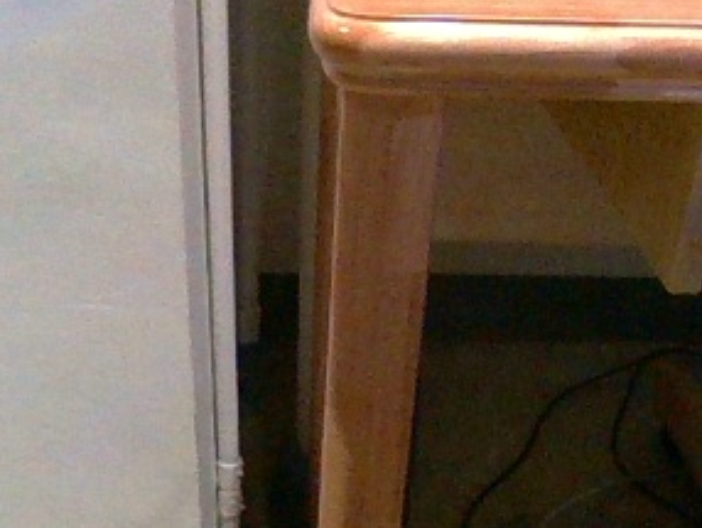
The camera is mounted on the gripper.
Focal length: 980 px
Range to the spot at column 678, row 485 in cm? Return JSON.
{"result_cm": 133}
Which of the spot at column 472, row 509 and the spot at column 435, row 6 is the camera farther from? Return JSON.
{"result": "spot at column 472, row 509"}
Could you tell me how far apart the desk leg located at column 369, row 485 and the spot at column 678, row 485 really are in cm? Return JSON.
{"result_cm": 101}
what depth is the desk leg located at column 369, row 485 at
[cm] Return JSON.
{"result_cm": 44}
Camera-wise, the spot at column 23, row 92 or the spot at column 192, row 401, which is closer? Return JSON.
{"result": "spot at column 23, row 92"}
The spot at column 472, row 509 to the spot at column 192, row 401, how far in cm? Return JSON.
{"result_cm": 59}
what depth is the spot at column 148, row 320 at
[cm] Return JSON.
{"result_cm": 74}
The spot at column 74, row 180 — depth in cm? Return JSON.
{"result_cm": 69}
